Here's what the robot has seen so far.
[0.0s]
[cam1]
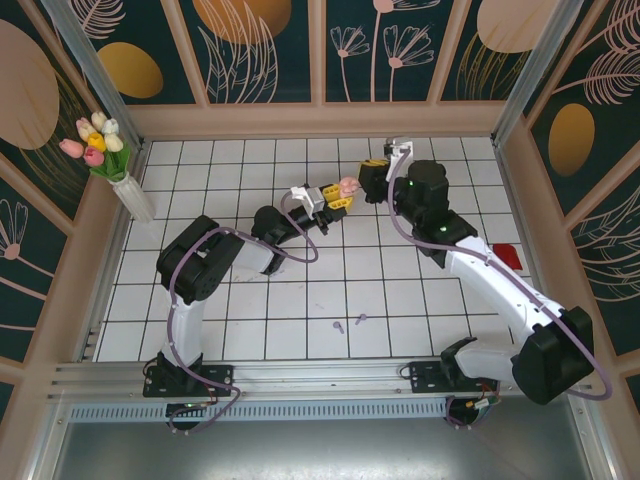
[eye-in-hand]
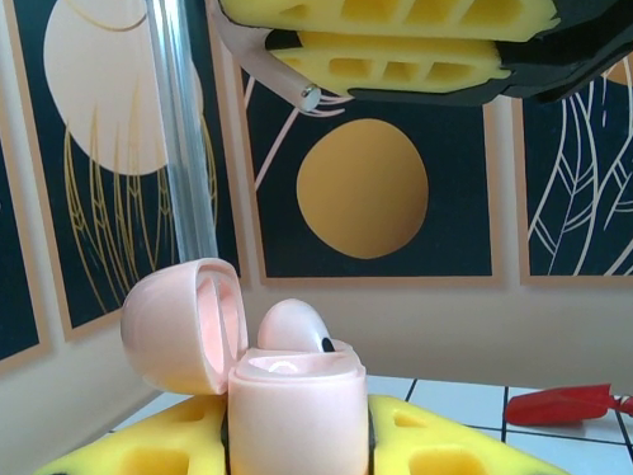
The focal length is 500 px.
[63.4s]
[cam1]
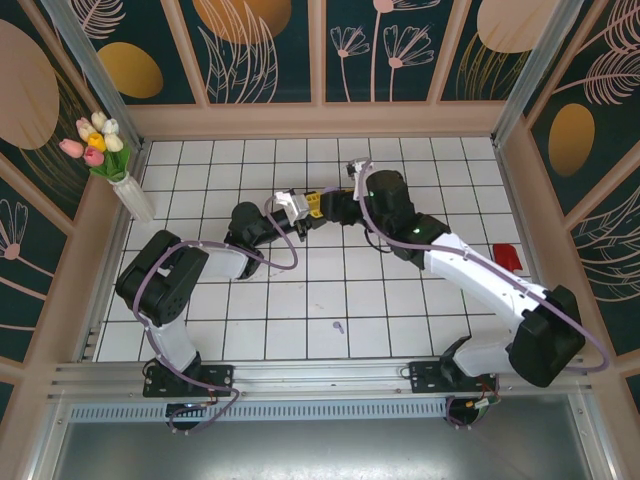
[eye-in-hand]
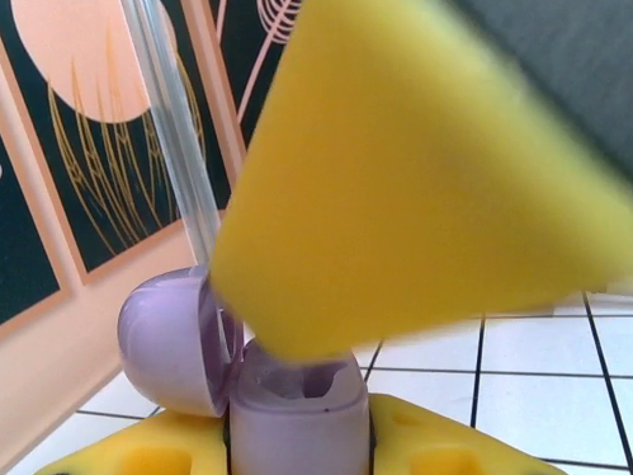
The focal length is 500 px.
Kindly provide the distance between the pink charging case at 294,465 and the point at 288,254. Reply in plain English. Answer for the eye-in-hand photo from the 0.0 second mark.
My estimate is 64.8 cm.

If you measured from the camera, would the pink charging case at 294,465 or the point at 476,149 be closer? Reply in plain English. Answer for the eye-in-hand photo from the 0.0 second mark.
That would be the pink charging case at 294,465.

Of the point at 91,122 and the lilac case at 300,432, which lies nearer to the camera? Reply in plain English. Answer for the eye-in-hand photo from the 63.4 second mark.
The lilac case at 300,432 is closer.

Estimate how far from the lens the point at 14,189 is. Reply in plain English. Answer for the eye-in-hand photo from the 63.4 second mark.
Depth: 51.8 cm.

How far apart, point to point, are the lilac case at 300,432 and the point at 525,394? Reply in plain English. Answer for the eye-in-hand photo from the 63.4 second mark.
My estimate is 40.8 cm.

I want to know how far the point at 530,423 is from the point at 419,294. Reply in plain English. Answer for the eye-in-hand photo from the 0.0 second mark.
I get 20.9 cm.

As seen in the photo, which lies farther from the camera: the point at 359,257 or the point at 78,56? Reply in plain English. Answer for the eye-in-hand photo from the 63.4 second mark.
Farther: the point at 78,56

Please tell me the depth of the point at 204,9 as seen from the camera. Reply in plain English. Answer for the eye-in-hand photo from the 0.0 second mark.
Somewhere near 68.7 cm.

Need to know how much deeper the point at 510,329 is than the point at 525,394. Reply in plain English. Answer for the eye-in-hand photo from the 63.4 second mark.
The gap is 9.3 cm.

